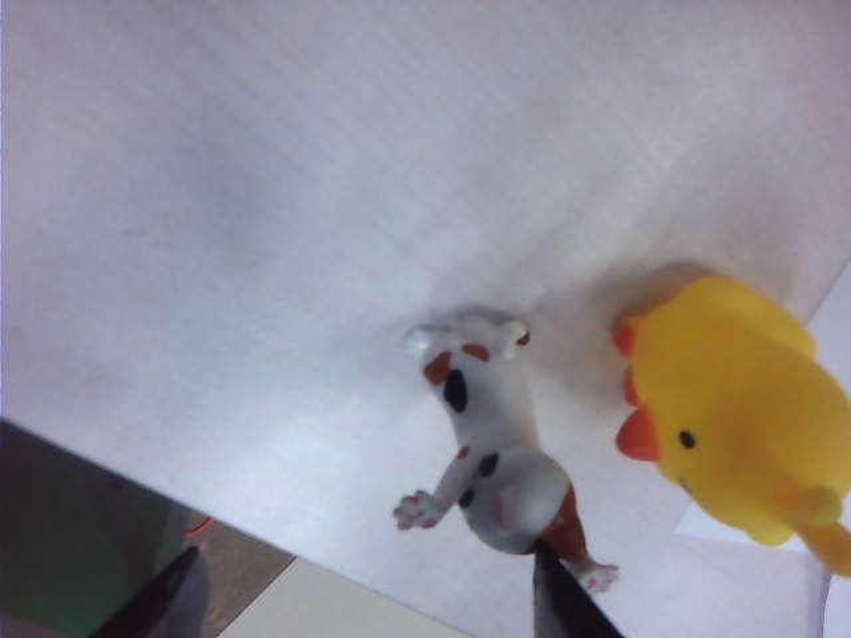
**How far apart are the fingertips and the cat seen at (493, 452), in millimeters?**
26 mm

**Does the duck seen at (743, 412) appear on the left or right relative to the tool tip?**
Right

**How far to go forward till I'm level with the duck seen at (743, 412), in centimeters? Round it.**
2 cm

